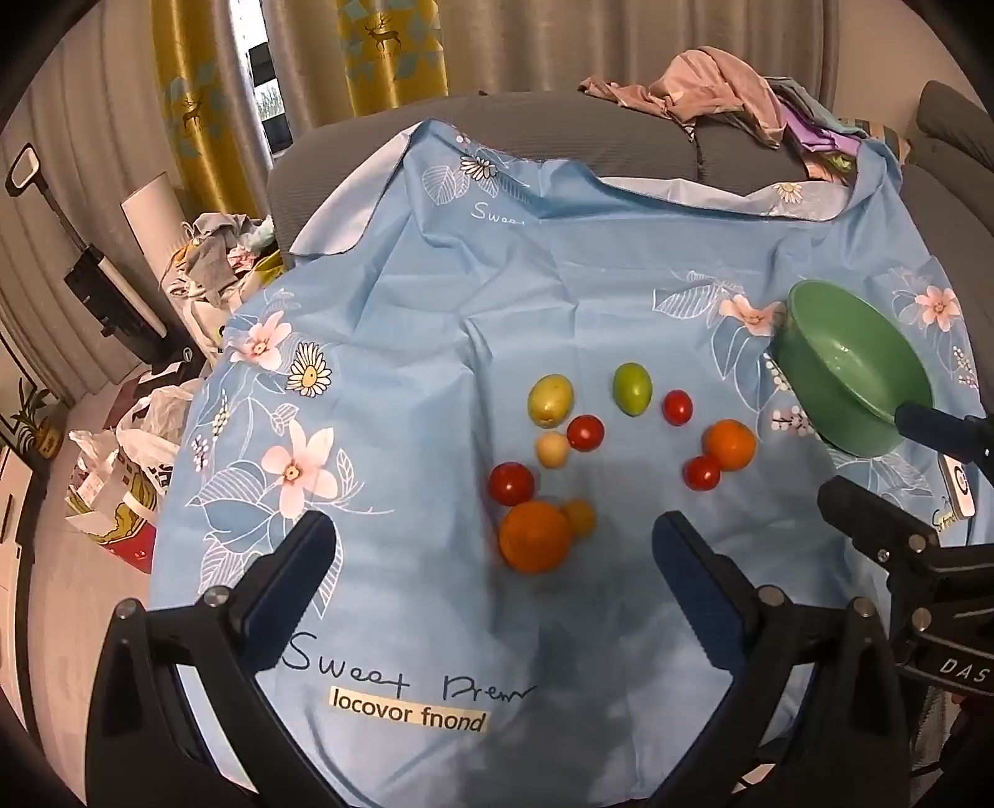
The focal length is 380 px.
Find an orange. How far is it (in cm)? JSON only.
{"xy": [533, 534], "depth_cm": 21.5}
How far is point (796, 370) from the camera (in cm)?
26.1
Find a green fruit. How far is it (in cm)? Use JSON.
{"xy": [633, 385], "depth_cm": 29.4}
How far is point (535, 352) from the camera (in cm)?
36.0
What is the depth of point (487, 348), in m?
0.360
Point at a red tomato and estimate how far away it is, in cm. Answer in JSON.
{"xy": [512, 483], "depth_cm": 25.3}
